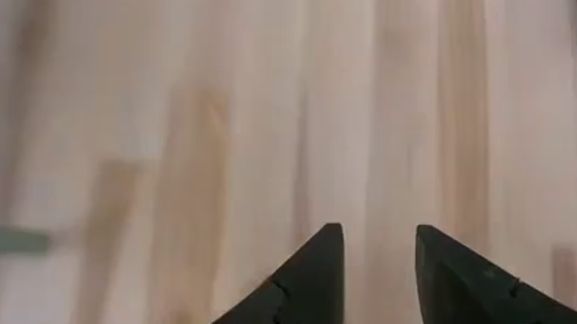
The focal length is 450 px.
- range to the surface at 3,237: 33.3 centimeters
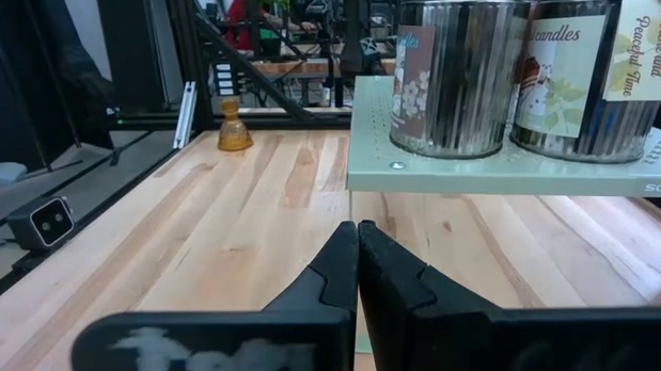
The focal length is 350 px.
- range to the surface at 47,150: 242.1 centimeters
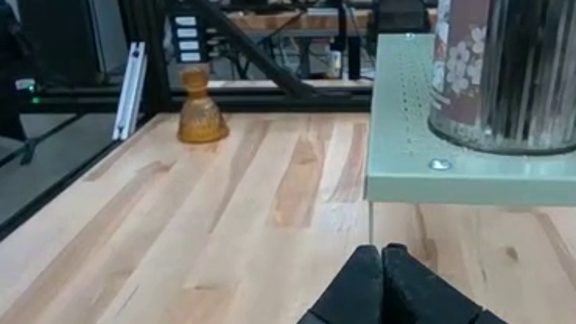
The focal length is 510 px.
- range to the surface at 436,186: 19.2 centimeters
